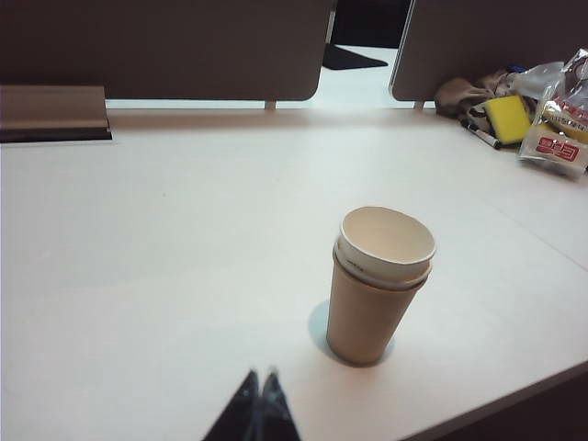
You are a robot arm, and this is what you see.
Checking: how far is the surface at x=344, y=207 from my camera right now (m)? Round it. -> Looks like 0.58 meters.
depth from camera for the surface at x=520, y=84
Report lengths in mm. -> That's 912 millimeters.
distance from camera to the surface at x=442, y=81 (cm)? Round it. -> Roughly 102 centimeters.
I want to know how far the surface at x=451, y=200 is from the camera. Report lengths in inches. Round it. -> The camera is 25 inches from the surface at x=451, y=200.
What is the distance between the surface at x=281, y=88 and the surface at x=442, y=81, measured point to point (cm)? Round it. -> Somewhere around 42 centimeters.
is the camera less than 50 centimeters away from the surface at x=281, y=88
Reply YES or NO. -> NO
